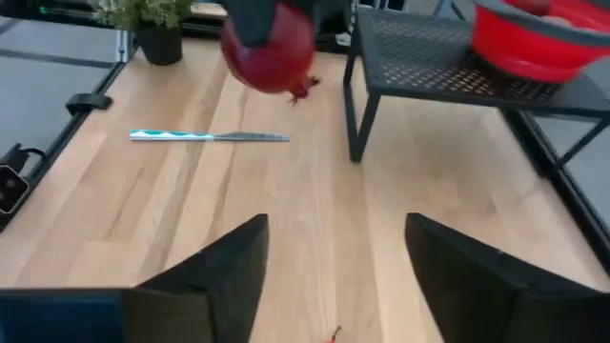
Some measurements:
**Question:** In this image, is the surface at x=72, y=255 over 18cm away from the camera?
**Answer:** Yep.

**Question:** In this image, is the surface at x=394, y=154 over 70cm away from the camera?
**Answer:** Nope.

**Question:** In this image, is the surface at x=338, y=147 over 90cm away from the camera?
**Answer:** Nope.

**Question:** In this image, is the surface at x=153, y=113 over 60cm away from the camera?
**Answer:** Nope.

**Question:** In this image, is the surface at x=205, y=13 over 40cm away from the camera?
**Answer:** Yep.

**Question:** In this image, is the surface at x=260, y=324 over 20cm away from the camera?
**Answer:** Yep.

